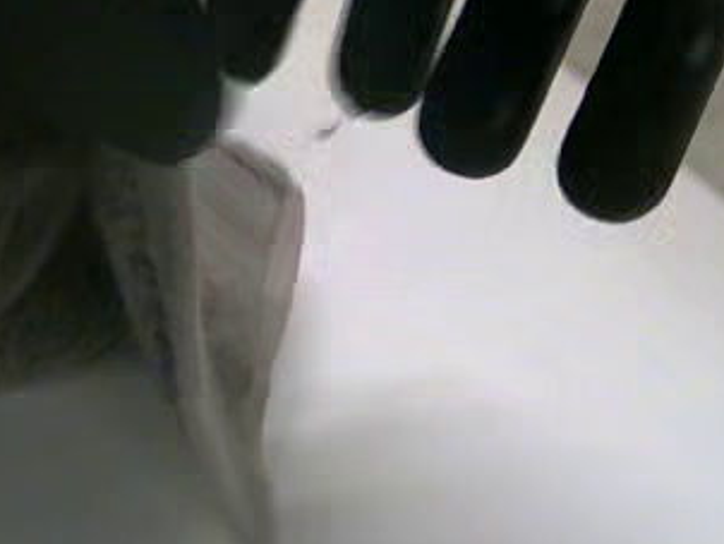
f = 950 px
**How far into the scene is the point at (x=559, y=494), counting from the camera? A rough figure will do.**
297 mm

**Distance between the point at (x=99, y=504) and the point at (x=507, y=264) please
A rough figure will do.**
229 mm

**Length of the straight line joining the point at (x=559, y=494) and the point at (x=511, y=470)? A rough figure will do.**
17 mm

